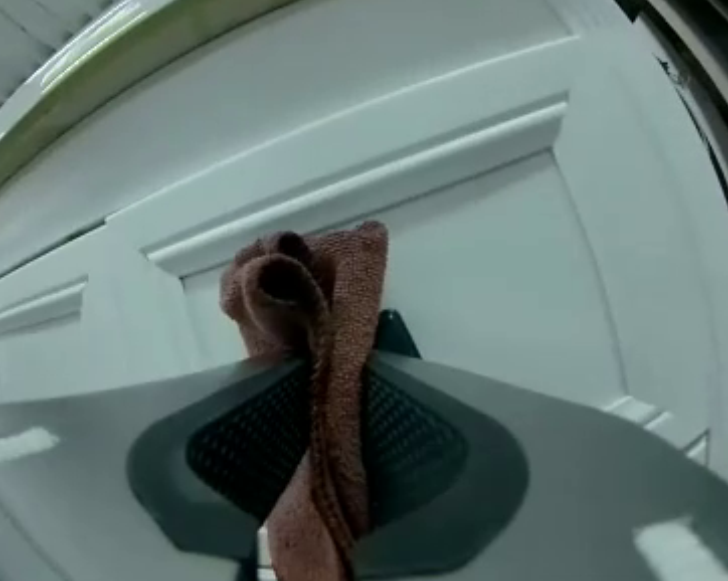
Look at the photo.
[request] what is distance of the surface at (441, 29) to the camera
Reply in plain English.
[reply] 4.7 in.
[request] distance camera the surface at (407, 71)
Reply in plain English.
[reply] Roughly 4.9 in from the viewpoint.
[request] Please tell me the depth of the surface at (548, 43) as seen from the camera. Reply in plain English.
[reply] I'd estimate 4.2 in.
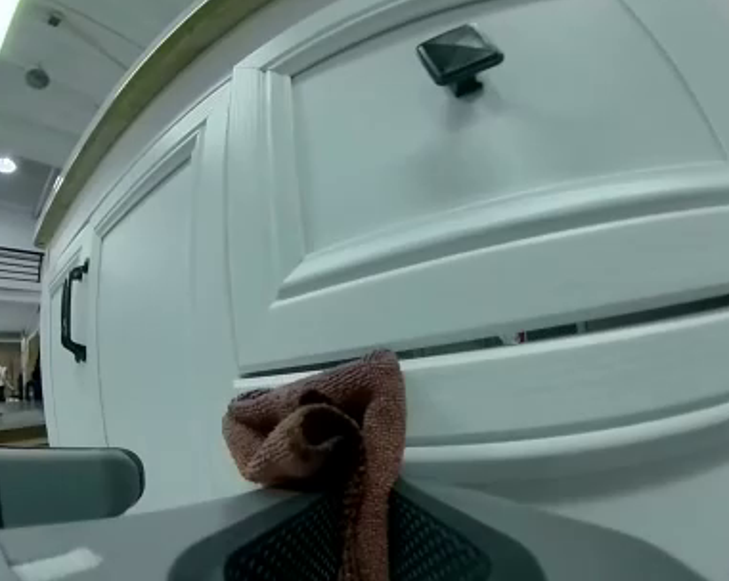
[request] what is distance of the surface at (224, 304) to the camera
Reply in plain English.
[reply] 6.1 in.
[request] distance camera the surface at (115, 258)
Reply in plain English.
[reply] Roughly 9.9 in from the viewpoint.
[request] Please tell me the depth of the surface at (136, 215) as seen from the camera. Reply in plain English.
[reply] I'd estimate 9.5 in.
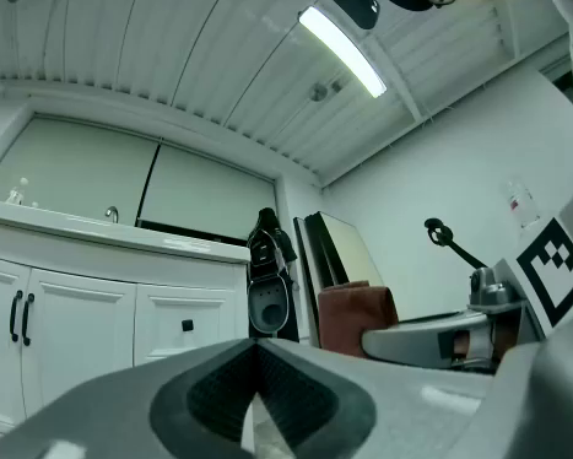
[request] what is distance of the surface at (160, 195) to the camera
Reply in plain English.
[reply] 66.1 in.
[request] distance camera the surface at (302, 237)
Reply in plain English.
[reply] Roughly 93.2 in from the viewpoint.
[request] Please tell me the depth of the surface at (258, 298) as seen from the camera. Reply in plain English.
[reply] I'd estimate 56.1 in.
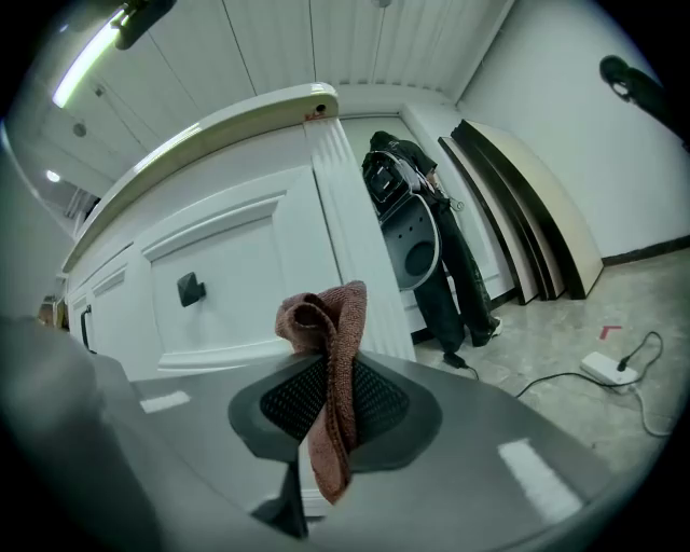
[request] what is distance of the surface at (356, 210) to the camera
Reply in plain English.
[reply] 6.2 in.
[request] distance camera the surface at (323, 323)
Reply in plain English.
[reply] Roughly 3.7 in from the viewpoint.
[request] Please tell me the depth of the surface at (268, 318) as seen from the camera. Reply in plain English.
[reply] I'd estimate 5.6 in.
